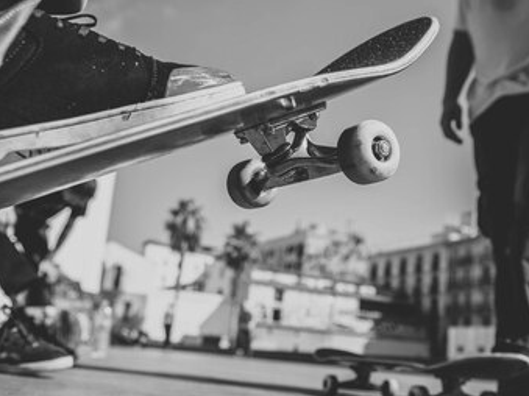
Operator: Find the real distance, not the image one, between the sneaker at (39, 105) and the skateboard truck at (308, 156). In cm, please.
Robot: It's about 22.7cm.
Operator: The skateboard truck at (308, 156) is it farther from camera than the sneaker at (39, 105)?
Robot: yes
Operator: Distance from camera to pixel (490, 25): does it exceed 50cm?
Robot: yes
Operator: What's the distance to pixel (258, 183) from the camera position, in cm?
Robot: Somewhere near 67.9cm.
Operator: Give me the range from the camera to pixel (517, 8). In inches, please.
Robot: Maybe 46.3in.
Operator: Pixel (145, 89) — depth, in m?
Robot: Approximately 0.597m.
